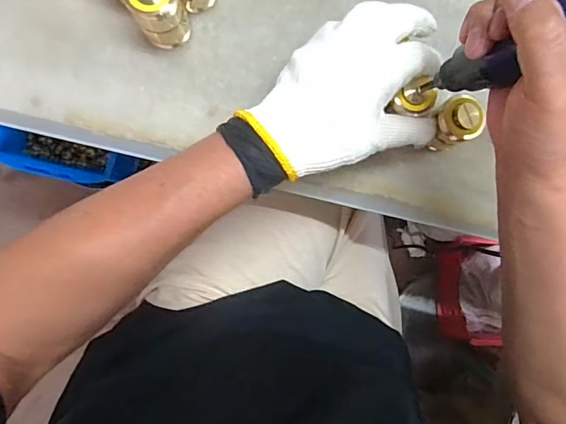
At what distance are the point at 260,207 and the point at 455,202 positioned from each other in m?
0.204

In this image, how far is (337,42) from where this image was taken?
322 millimetres

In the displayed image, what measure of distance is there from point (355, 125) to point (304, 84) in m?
0.047

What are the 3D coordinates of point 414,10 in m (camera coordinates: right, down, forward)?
(0.104, -0.159, 0.327)

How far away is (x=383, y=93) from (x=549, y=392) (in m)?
0.257

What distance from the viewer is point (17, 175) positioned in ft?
3.974

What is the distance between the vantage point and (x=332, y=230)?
50.2 centimetres

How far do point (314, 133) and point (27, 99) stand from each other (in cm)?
25.3

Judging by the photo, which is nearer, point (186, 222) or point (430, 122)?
point (186, 222)

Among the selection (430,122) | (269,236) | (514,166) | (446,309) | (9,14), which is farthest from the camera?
(446,309)

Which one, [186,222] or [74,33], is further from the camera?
[74,33]

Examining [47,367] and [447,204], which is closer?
[47,367]

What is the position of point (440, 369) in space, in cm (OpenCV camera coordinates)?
(41.3, 40.8, 110.9)

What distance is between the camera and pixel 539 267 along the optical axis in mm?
275

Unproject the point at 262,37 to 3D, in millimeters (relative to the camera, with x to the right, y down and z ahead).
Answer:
(-16, -159, 399)

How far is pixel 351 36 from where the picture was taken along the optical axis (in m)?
0.323

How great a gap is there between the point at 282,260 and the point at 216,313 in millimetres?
89

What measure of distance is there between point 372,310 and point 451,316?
2.171ft

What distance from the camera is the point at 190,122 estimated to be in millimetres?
398

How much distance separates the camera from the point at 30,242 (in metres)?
0.304

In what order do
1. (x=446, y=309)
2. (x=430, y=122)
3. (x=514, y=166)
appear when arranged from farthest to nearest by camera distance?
1. (x=446, y=309)
2. (x=430, y=122)
3. (x=514, y=166)

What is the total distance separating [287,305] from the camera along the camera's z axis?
1.540ft

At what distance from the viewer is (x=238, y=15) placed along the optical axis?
1.309ft
